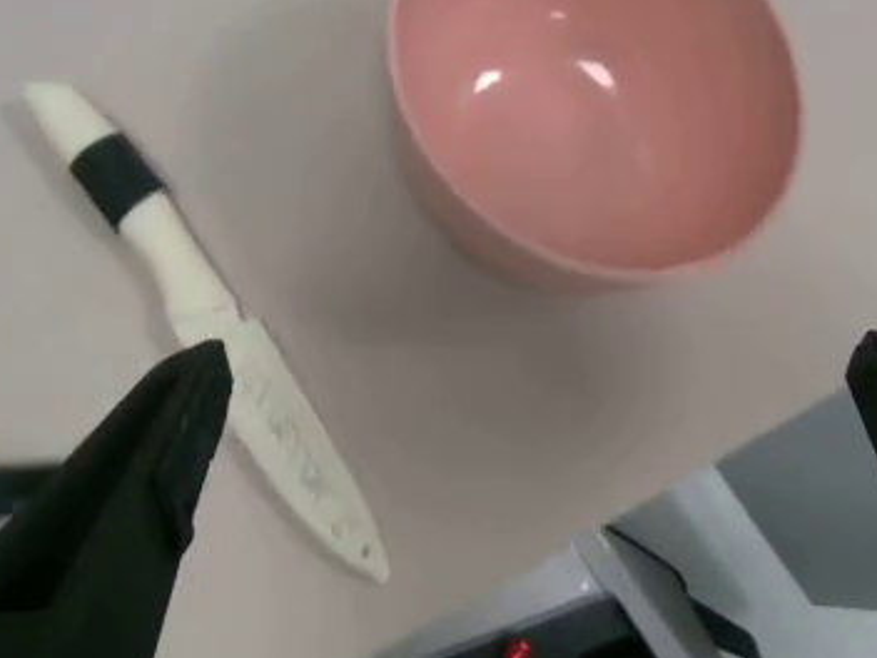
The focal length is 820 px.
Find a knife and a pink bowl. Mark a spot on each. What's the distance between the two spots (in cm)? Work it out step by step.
Knife: at (277, 427), depth ≈ 28.8 cm
Pink bowl: at (599, 95), depth ≈ 34.5 cm
Offset across the image ≈ 18.4 cm
Depth offset = 34.5 − 28.8 = 5.7 cm
Distance = √(offset across the image² + depth offset²) = √(18.4² + 5.7²) = 19.3 cm
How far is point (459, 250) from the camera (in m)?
0.330
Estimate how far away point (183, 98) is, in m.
0.311
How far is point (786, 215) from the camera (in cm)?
37.8
